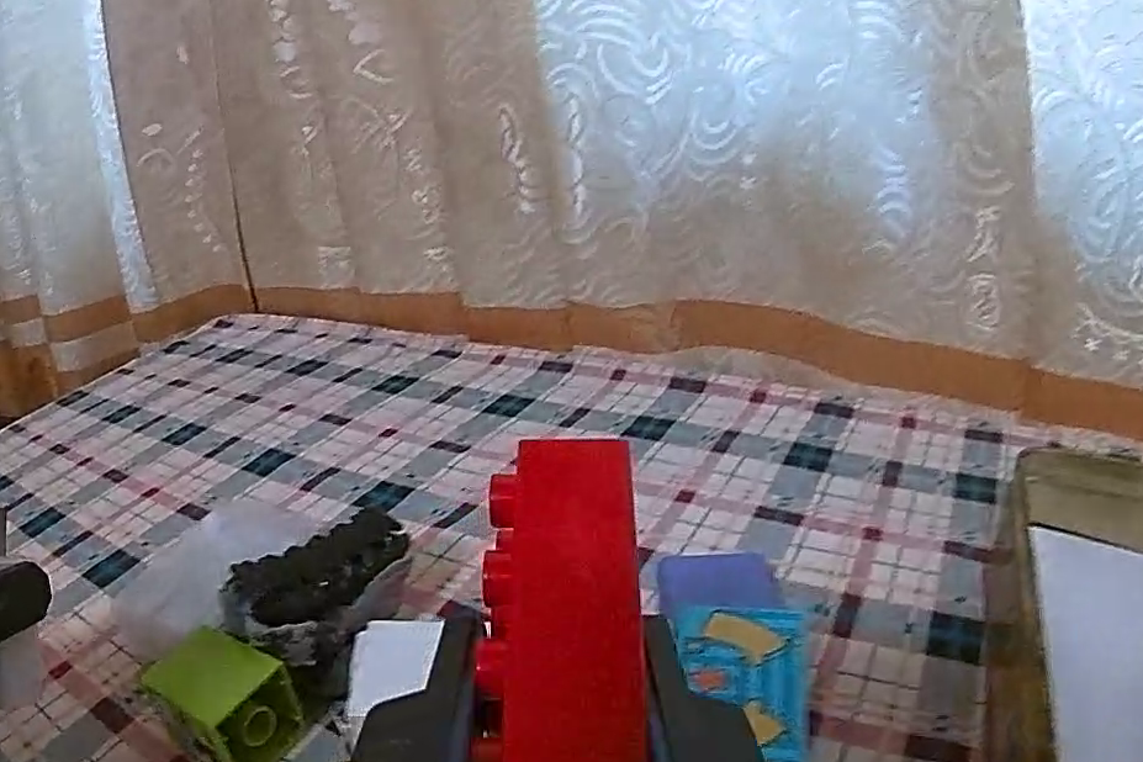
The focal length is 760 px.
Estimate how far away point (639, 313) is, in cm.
46.1
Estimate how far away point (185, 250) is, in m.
0.613
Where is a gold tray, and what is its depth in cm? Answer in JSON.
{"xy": [1028, 643], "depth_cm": 16.8}
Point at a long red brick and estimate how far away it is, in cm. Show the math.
Position in the image: (569, 643)
Opposite edges: (480, 652), (644, 646)
Apparent size = sqrt((644 - 480)**2 + (652 - 646)**2) = 164 px
True size ~ 2.3 cm
Distance from the camera = focal length * true size / apparent size = 760 * 2.3 / 164 = 10.7 cm
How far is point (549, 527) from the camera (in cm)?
11.5
